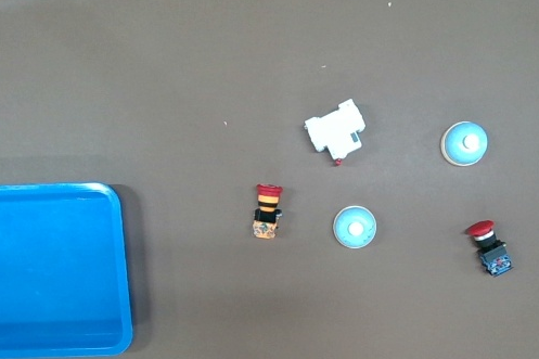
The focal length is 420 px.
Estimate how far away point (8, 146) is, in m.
0.630
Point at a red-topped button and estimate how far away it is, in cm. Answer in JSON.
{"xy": [479, 229], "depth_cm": 60.8}
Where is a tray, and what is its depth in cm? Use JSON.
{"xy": [52, 259], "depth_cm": 64.8}
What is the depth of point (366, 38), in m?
0.605
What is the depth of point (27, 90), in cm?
62.0
